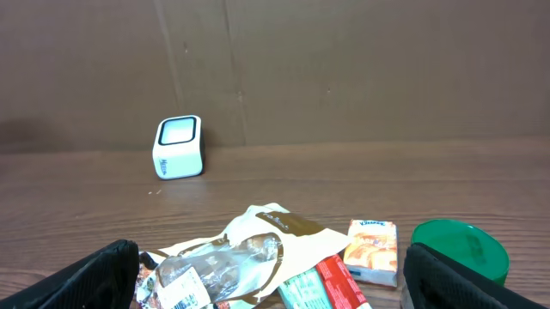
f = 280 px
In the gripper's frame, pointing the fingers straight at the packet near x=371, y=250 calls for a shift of 10.4 cm right and 14.5 cm down.
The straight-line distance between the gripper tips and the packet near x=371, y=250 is 23.7 cm.
